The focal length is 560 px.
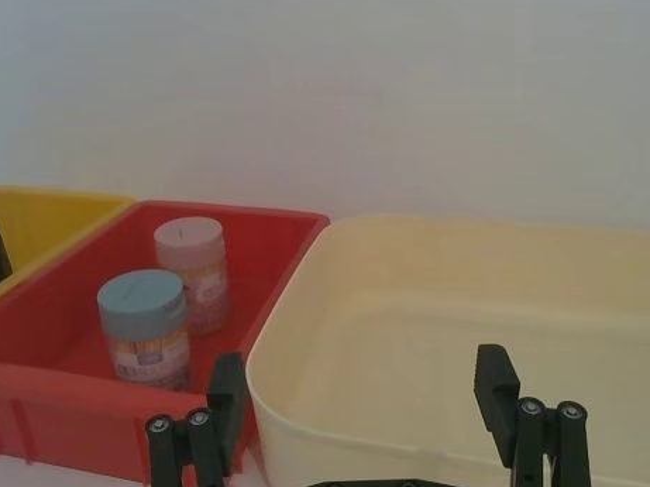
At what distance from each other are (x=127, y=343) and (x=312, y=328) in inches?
5.12

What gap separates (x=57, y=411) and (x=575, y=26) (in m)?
0.43

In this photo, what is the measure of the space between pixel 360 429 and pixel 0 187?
42.1cm

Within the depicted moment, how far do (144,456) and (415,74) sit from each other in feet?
1.15

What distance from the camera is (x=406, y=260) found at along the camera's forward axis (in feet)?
1.49

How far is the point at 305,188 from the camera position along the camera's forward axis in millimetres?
536

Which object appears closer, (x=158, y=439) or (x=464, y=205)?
(x=158, y=439)

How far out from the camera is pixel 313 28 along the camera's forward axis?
1.528 ft

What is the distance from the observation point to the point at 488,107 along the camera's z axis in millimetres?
458

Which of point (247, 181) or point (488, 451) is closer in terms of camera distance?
point (488, 451)

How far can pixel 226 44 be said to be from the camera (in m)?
0.49

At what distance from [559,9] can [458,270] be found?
21.2cm

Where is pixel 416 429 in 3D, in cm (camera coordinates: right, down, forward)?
(5.7, 11.5, 34.1)

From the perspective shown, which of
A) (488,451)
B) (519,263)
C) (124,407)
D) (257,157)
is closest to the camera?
(124,407)

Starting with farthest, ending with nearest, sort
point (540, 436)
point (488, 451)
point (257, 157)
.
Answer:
point (257, 157) > point (488, 451) > point (540, 436)

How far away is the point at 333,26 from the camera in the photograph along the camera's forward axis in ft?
1.51

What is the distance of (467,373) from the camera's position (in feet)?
1.26

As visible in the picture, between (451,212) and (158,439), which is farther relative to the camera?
(451,212)

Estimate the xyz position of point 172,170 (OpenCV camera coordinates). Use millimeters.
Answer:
(-153, -74, 560)

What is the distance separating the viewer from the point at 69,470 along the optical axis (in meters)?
0.31

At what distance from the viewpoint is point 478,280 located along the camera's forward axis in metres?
0.45

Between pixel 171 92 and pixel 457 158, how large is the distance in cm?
27.4

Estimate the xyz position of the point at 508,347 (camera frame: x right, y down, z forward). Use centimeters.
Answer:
(13.6, 7.7, 40.7)
